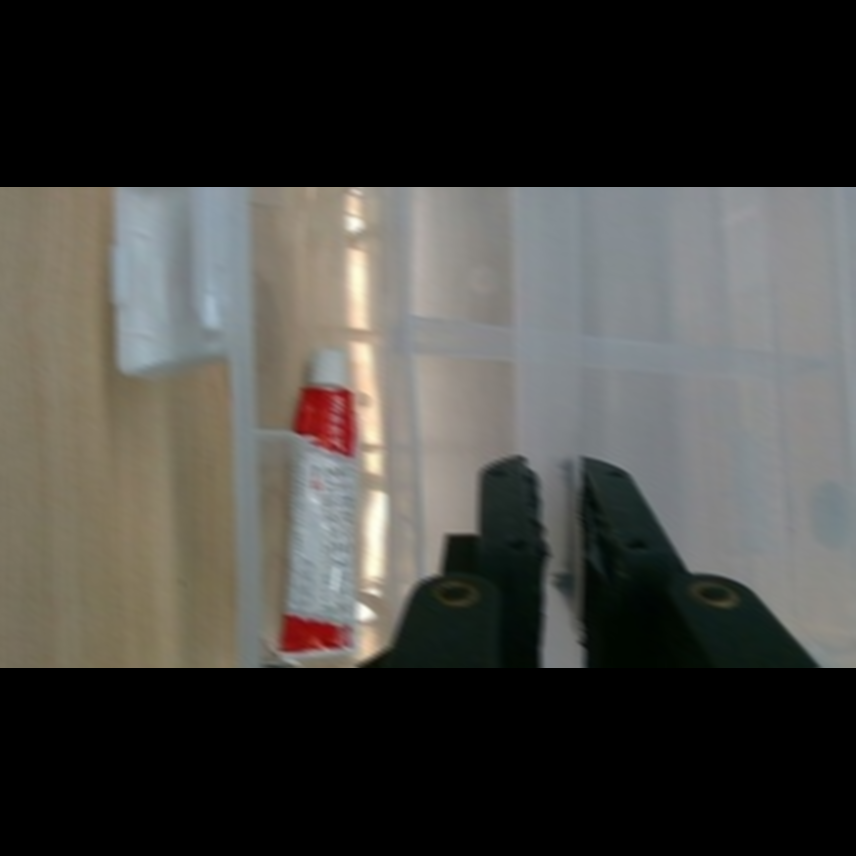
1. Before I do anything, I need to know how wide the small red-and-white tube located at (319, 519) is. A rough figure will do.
3 cm
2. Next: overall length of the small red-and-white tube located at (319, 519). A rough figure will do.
13 cm
